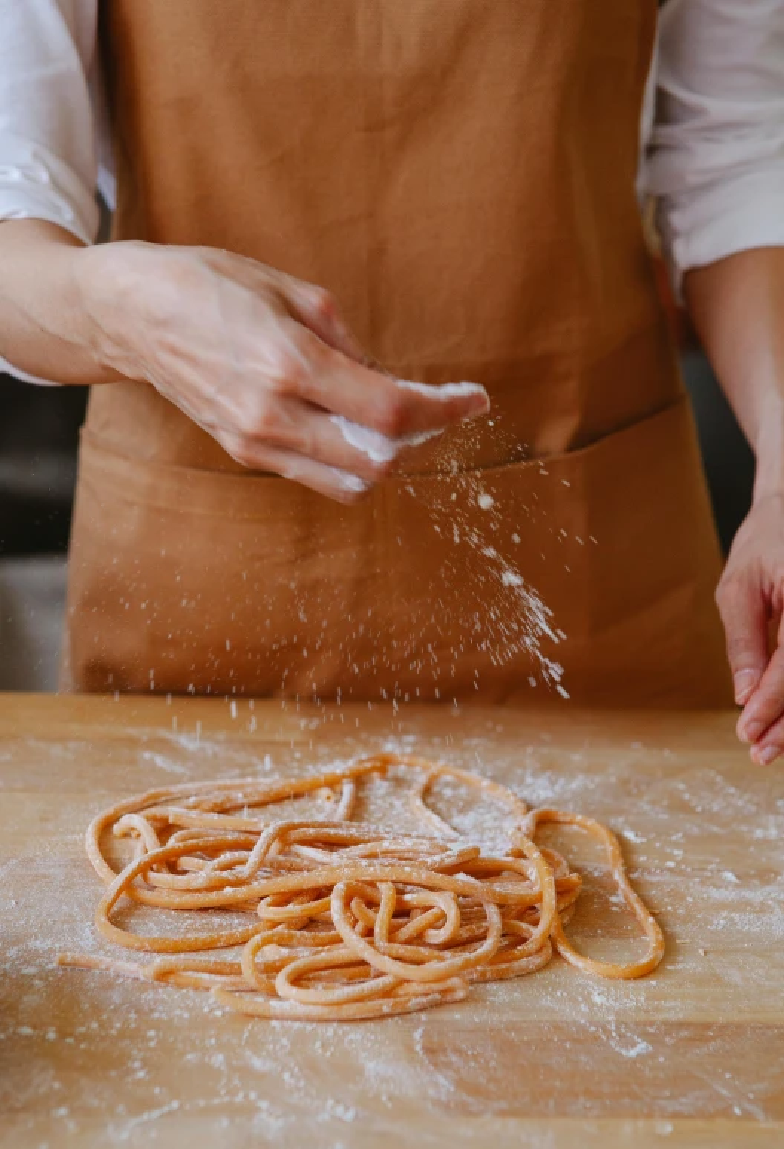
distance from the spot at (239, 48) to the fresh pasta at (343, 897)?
43.5 centimetres.

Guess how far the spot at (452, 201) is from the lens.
97.4 centimetres.

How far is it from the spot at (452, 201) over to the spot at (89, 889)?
40.7 centimetres.

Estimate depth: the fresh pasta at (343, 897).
85.0 centimetres.

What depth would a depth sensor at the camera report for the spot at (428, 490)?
100.0 centimetres.

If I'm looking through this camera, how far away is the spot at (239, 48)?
93.9 centimetres.

